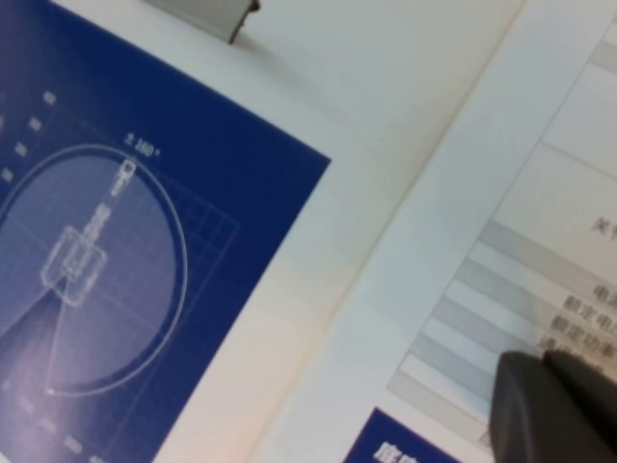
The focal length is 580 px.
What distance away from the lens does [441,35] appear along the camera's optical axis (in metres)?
0.123

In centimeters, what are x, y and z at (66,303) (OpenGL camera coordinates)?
(-5.9, -1.4, -14.5)

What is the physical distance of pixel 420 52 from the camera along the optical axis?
0.124m

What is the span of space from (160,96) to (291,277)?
5.4 cm

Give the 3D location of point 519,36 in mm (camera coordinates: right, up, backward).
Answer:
(44, 43, -118)

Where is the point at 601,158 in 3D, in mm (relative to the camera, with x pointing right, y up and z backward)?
(56, 17, -111)

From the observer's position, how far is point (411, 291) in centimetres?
12.1

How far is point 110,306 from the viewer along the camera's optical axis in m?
0.141

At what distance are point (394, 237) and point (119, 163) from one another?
0.069m

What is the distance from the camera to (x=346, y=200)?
0.126 m

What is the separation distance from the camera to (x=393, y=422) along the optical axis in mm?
119

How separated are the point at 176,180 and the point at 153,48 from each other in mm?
34

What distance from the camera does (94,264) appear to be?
0.467 ft

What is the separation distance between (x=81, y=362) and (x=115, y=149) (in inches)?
2.07

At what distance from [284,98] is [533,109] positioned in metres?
0.053

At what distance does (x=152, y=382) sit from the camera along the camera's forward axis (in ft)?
0.448

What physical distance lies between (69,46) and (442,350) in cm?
11.7

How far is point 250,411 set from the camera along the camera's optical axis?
0.422ft
